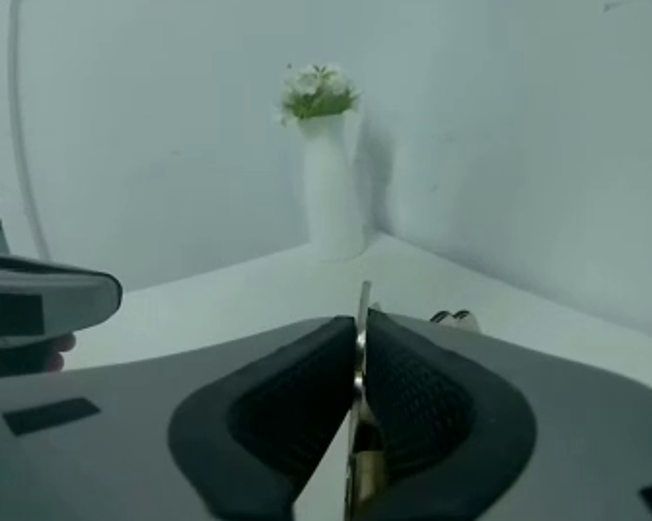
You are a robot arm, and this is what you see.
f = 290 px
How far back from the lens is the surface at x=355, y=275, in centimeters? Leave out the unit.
44.1
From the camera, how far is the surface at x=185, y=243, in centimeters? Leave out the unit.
98.4
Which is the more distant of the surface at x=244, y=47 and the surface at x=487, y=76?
surface at x=244, y=47
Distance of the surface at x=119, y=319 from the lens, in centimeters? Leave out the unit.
40.6
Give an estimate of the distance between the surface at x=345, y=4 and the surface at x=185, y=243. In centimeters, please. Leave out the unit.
87.1
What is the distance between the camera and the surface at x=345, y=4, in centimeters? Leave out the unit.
43.1
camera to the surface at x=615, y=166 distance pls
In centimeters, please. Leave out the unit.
18.0
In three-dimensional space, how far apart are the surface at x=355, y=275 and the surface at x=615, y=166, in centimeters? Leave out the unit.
35.0
